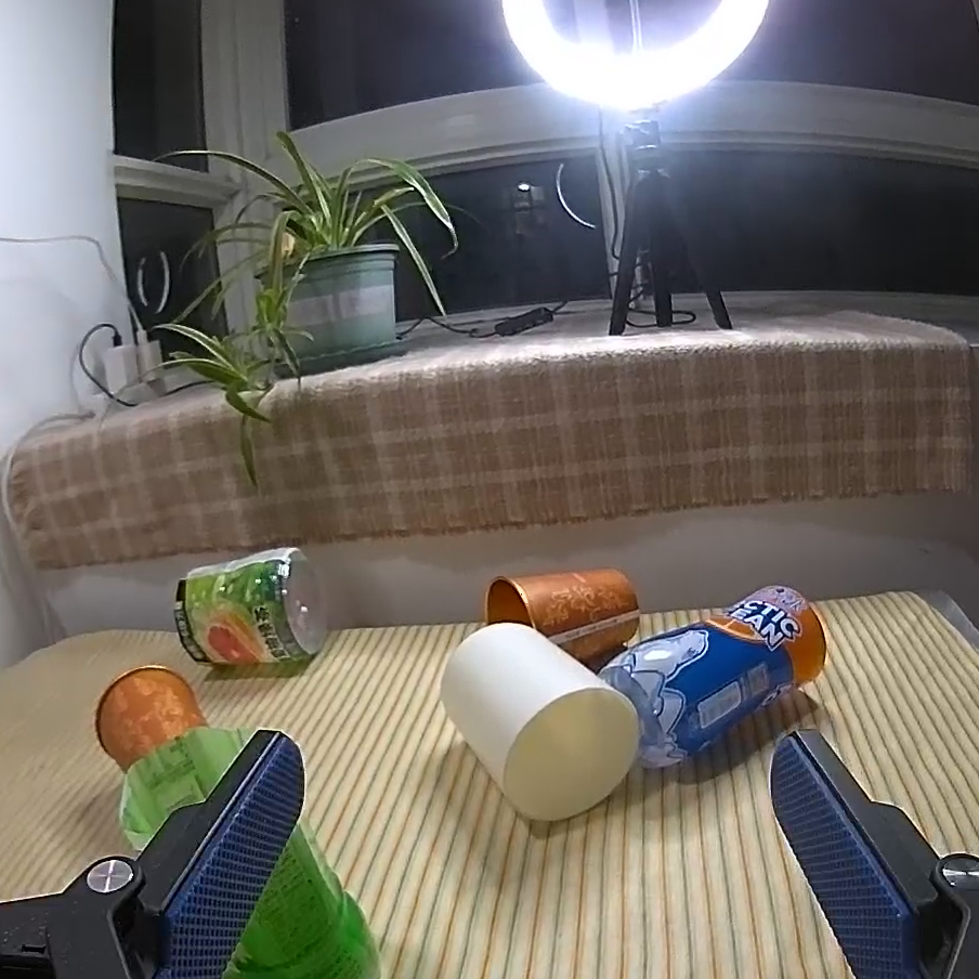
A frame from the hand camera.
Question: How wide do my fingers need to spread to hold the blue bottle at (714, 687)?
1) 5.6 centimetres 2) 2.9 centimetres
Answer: 1

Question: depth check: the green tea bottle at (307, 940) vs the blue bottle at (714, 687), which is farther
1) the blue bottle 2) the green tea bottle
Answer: 1

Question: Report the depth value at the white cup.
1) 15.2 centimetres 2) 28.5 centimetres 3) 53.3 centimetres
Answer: 2

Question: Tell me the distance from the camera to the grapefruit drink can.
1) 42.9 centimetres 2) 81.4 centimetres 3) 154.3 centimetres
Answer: 1

